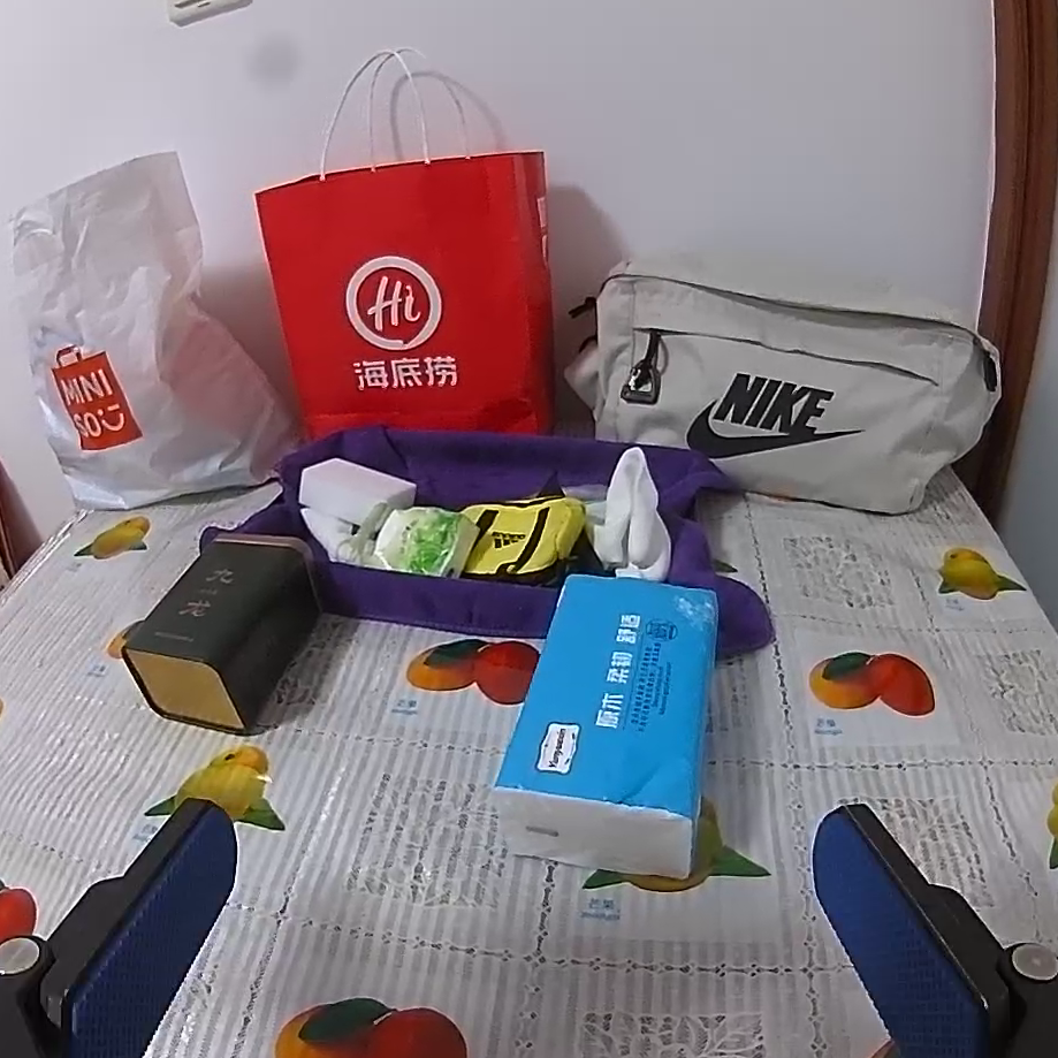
1. depth check: the purple fabric tray at (x=456, y=470) vs the blue tissue pack at (x=603, y=761), which is farther
purple fabric tray
2. I'm about to grab the blue tissue pack at (x=603, y=761). How wide is it, in cm? Leave out the unit.
8.6
